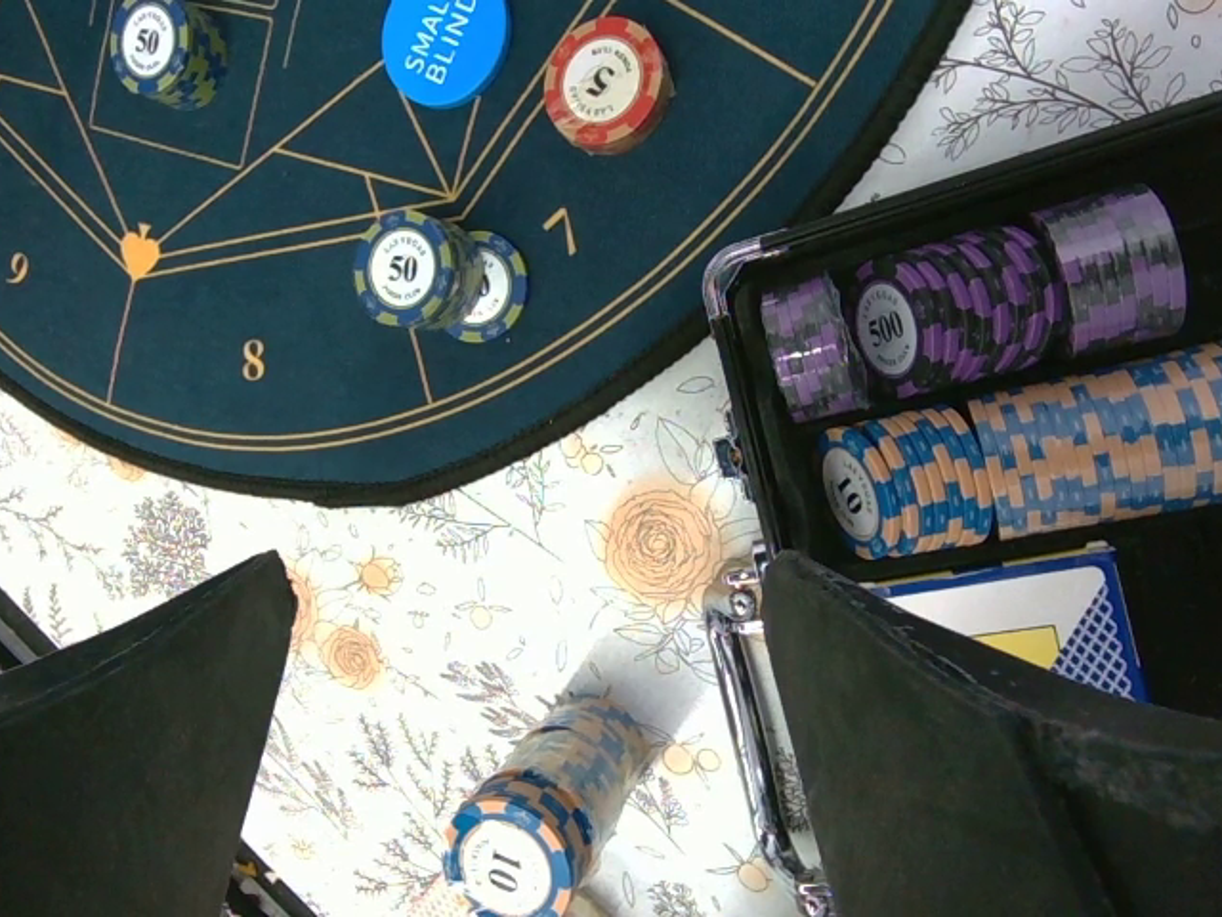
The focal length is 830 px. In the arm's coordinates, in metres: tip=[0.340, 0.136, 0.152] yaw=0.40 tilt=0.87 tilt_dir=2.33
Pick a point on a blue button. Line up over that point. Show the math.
Blue button: pixel (445, 37)
Where the gripper would land: (693, 489)
Error right in the image ≈ -0.087 m
Error up in the image ≈ 0.161 m
Image right, in the arm's axes = (cos(yaw), sin(yaw)) = (cos(0.40), sin(0.40)) = (0.921, 0.389)
Image up, in the arm's axes = (-sin(yaw), cos(yaw)) = (-0.389, 0.921)
Move = error right × image right + error up × image up = -0.087 × (0.921, 0.389) + 0.161 × (-0.389, 0.921) = (-0.143, 0.114) m
Goal = tip + move = (0.340, 0.136) + (-0.143, 0.114) = (0.197, 0.250) m
Length of the move = √((-0.143)² + 0.114²) = 0.183 m
Already lined up (within 0.02 m)? 0.183 ≥ 0.02, so no
